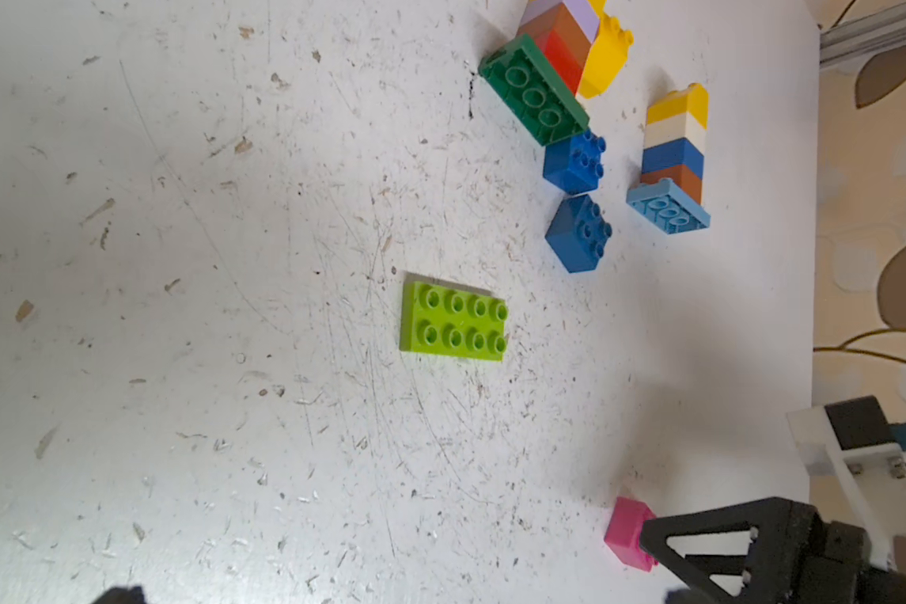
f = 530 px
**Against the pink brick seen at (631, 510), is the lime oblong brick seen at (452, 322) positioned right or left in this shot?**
left

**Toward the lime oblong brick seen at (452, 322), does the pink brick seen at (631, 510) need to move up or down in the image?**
up

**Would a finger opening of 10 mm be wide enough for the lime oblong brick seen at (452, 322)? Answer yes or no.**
no

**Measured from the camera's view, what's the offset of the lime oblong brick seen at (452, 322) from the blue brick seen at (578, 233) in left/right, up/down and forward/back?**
left: 79 mm, then down: 49 mm, then back: 49 mm

